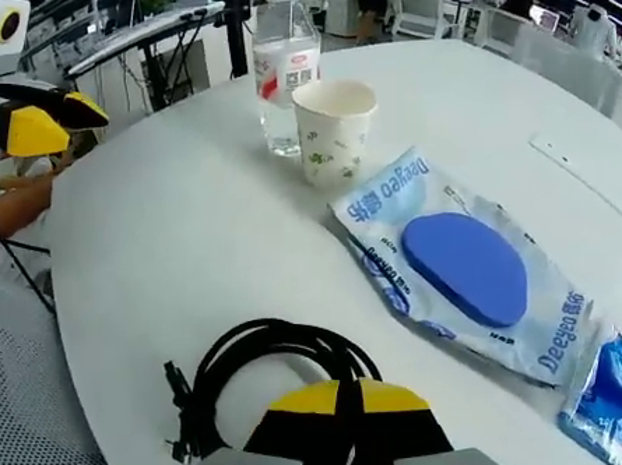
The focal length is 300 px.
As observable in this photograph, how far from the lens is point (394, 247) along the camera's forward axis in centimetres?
20.4

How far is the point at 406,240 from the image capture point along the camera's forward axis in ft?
0.664

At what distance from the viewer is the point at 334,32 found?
132.46 inches

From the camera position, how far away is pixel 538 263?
0.591 feet

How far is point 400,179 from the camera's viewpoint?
0.229 m

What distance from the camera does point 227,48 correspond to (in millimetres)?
1545

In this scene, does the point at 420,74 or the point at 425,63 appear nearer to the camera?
the point at 420,74

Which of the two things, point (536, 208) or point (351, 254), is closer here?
point (351, 254)

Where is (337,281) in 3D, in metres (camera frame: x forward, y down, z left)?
(0.198, 0.033, -0.018)

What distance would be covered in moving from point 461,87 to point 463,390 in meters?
0.507

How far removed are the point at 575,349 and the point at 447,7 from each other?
11.874ft

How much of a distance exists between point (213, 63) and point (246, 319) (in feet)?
6.211

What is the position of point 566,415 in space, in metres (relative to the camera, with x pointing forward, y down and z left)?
(0.109, 0.120, -0.166)

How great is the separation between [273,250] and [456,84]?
0.475 meters

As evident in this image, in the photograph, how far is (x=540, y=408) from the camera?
121 millimetres

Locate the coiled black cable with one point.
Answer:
(246, 376)

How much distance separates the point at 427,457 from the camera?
50 mm

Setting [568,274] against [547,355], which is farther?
[568,274]
